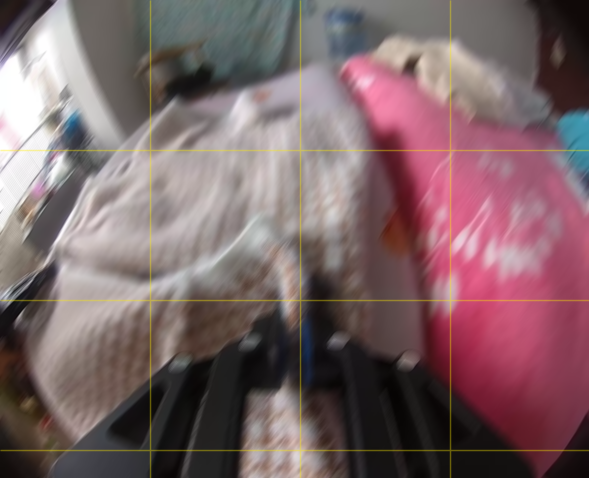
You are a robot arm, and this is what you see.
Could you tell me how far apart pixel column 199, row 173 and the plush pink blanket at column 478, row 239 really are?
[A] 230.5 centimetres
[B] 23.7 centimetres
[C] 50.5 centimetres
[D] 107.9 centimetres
[B]
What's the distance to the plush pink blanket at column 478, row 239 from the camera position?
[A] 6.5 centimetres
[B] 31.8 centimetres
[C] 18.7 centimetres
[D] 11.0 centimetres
[D]
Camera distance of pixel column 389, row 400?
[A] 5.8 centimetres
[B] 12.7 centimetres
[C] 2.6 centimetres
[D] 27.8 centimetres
[A]
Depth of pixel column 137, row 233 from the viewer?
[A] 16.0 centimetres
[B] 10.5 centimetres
[A]
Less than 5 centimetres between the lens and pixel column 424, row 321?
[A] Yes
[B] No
[B]
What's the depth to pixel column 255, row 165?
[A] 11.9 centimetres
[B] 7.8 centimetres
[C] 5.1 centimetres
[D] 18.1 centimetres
[D]
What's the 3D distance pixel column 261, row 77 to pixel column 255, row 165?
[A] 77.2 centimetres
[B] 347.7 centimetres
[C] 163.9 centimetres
[C]
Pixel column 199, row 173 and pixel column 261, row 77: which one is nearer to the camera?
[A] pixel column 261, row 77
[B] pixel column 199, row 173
[B]
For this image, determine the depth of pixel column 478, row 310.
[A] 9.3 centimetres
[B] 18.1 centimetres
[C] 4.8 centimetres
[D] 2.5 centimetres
[A]
